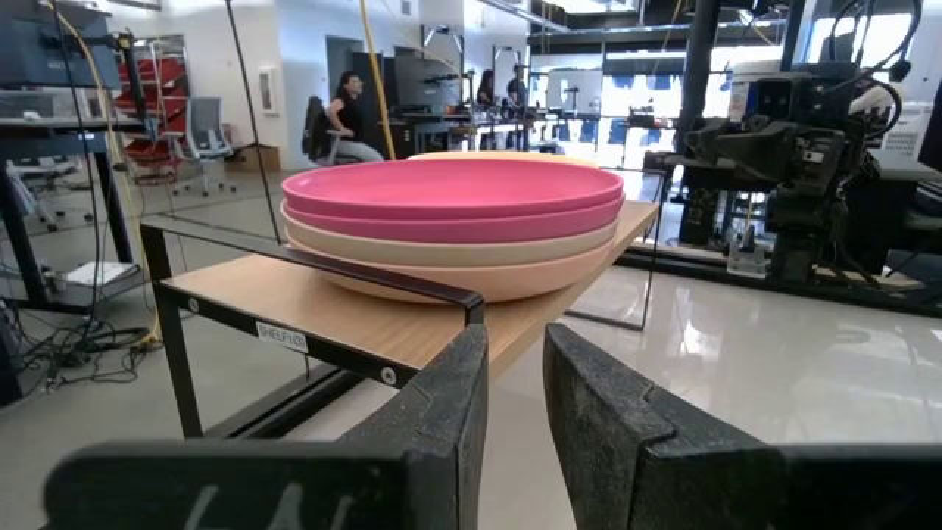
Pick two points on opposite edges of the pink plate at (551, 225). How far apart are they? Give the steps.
Actual span ~ 15.5 cm
Edges: (311, 226), (614, 218)
Span in pixels = sqrt((614 - 311)**2 + (226 - 218)**2) = 303 px
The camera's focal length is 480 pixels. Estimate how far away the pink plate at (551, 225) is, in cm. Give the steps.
Depth = focal length * actual span / span in pixels = 480 * 15.5 / 303 = 24.6 cm
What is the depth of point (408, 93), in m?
3.818
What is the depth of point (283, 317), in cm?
22.3
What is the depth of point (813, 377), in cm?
44.9
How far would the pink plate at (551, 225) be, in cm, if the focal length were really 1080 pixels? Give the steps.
Depth = focal length * actual span / span in pixels = 1080 * 15.5 / 303 = 55.2 cm
